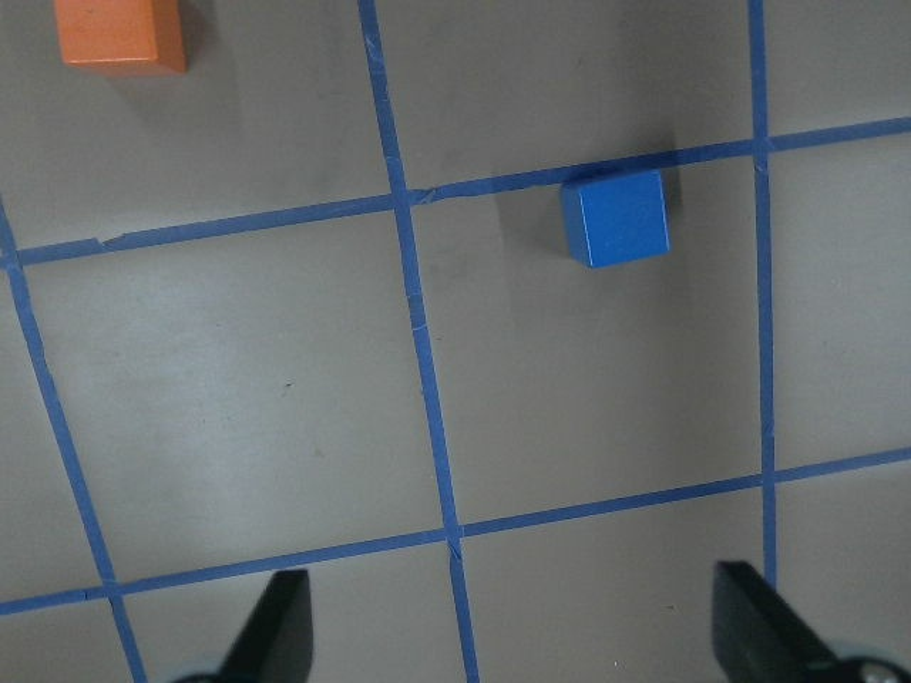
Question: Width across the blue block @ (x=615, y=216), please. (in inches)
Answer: Close to 2.4 in.

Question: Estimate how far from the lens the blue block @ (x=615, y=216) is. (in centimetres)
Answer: About 38.2 cm from the camera.

